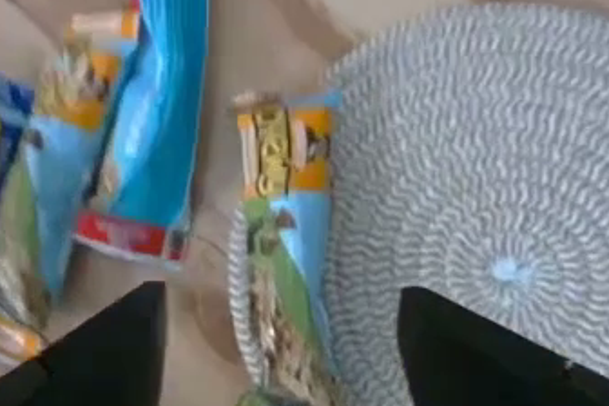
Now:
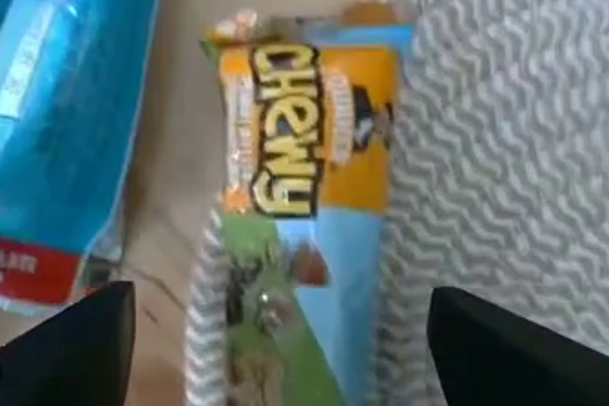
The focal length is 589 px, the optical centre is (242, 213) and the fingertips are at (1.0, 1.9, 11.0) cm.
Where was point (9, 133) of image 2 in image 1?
[132, 164]
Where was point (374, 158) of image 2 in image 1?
[319, 164]
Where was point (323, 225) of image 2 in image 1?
[292, 199]
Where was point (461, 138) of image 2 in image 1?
[377, 150]
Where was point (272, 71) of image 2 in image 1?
[264, 121]
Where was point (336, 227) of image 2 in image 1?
[299, 200]
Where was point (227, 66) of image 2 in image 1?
[241, 121]
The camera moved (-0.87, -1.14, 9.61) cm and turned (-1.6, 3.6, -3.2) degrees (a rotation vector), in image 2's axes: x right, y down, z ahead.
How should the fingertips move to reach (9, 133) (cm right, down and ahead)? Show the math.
Match in image 1: (132, 164)
Lens distortion: small
With the camera's turn undone = (132, 164) rotated by (1.6, -3.6, 3.2) degrees = (96, 139)
Parallax in x = 96 - 9 = 87 px
Pixels from centre = 96 - 242 = -146 px
Depth = (focal length * move right - pixels from centre * move ahead) / parallax = (589 * (-0.87) - (-146) * 9.61) / 87 = (-512.43 - (-1403.06)) / 87 = 890.63 / 87 = 10.2 cm
Right of the camera = (x - centre x) * depth / focal length = (9 - 242) * 10.2 / 589 = -4.0 cm
Down from the camera = (y - centre y) * depth / focal length = (133 - 213) * 10.2 / 589 = -1.4 cm
Offset = (right, down, depth) - fingertips = (-4.0, -1.4, 10.2) - (1.0, 1.9, 11.0) = (-5.0, -3.3, -0.8) cm
If I closed now, would that point be between the fingertips? no
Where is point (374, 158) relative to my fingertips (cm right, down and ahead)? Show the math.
Match in image 1: (319, 164)
Lens distortion: small
With the camera's turn undone = (319, 164) rotated by (1.6, -3.6, 3.2) degrees = (285, 151)
Parallax in x = 285 - 374 = -89 px
Pixels from centre = 285 - 242 = 43 px
Depth = (focal length * move right - pixels from centre * move ahead) / parallax = (589 * (-0.87) - 43 * 9.61) / (-89) = (-512.43 - 413.23) / (-89) = -925.66 / (-89) = 10.4 cm
Right of the camera = (x - centre x) * depth / focal length = (374 - 242) * 10.4 / 589 = 2.3 cm
Down from the camera = (y - centre y) * depth / focal length = (158 - 213) * 10.4 / 589 = -1.0 cm
Offset = (right, down, depth) - fingertips = (2.3, -1.0, 10.4) - (1.0, 1.9, 11.0) = (1.3, -2.9, -0.6) cm
If I closed now, would that point be between the fingertips? no
